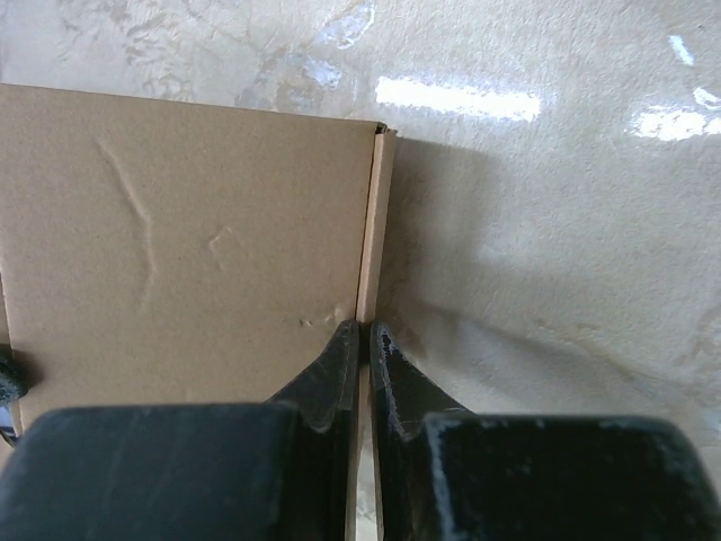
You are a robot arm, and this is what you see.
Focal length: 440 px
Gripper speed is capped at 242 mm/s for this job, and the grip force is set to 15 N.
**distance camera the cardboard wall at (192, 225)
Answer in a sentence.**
I'd say 0.135 m.

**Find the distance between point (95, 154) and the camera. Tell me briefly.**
Somewhere near 0.127 m.

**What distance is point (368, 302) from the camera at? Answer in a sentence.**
That's 0.146 m.

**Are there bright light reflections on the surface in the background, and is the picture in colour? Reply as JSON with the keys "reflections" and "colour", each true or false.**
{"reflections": true, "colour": true}

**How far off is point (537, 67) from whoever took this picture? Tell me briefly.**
About 0.140 m from the camera.

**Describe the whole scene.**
Brown cardboard with a few creases and dents fills much of the left side, and the tips of two dark gripper fingers meet at its right edge. Behind it is a pale, mottled, shiny surface with bright reflections and a soft shadow beside the cardboard. A small dark object is partly visible at the left edge.

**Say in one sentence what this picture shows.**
A dark two-fingered gripper is positioned at the edge of a piece of brown cardboard, above a pale, shiny surface.

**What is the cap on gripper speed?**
242 mm/s

